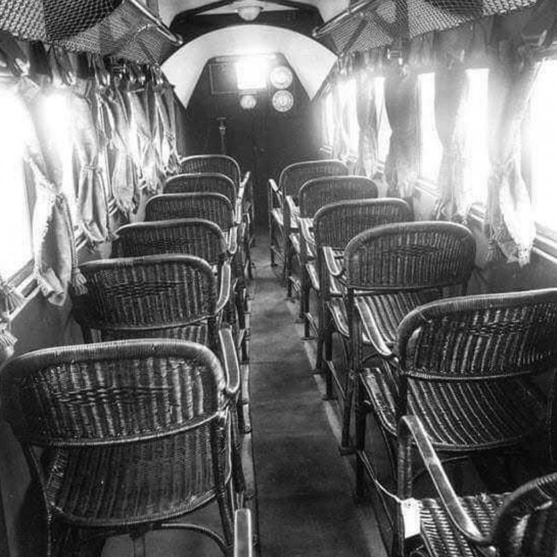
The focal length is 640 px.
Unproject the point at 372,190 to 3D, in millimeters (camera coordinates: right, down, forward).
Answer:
(615, -572, 4186)

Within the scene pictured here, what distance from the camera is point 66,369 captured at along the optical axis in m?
1.55

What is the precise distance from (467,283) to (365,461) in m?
1.03

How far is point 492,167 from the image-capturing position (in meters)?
2.69

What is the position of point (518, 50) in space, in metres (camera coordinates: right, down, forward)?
(0.94, -0.89, 2.50)

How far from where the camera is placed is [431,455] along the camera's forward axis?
1533mm

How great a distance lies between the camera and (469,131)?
3466 millimetres

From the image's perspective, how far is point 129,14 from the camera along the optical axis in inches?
137

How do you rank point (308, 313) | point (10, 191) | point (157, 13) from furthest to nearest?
1. point (157, 13)
2. point (308, 313)
3. point (10, 191)

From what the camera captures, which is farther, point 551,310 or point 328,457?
point 328,457

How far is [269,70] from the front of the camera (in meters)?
8.35

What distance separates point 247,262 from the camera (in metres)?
5.75

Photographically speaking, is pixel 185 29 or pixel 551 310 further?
pixel 185 29

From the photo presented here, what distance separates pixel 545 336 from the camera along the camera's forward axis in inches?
71.6

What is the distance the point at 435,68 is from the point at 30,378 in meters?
2.82

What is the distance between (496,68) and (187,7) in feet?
15.9

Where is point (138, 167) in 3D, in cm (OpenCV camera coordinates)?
(-113, -90, 522)

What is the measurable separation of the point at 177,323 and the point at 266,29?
19.4 feet

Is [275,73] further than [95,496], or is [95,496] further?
[275,73]

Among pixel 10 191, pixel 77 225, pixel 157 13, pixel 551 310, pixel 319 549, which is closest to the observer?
pixel 551 310

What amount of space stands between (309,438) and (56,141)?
180 centimetres

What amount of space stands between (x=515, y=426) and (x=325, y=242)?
1.55 m

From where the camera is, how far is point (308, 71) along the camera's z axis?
26.4ft
